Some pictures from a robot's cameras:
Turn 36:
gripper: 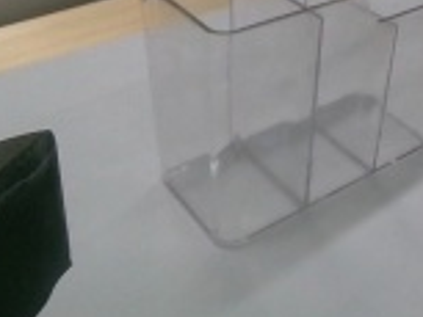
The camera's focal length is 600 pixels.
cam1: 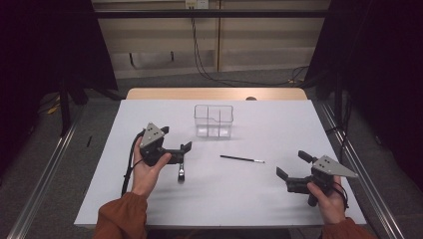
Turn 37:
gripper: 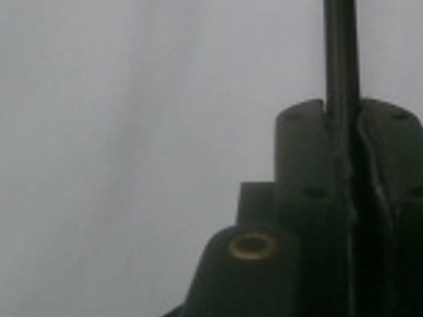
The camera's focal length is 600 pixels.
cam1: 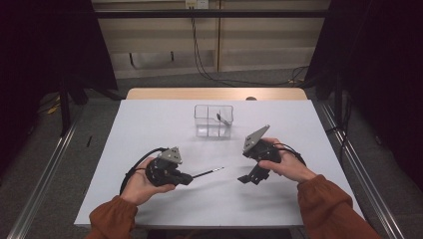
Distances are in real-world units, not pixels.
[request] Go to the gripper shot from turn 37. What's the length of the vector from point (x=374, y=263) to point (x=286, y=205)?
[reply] Approximately 16 mm
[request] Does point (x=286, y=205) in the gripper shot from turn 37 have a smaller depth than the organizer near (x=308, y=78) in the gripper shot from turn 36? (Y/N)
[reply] Y
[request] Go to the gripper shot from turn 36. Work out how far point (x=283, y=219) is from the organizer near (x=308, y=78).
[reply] Approximately 70 mm
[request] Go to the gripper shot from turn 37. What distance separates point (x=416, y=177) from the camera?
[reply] Approximately 80 mm
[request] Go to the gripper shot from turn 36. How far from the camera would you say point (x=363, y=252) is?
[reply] Approximately 246 mm
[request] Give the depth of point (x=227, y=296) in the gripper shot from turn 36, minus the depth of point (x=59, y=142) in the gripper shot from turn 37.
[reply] 75 mm
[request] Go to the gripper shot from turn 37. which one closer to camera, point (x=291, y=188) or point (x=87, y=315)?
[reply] Point (x=291, y=188)
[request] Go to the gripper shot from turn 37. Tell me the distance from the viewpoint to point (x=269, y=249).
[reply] Approximately 72 mm
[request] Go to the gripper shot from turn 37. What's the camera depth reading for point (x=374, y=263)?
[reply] Approximately 83 mm
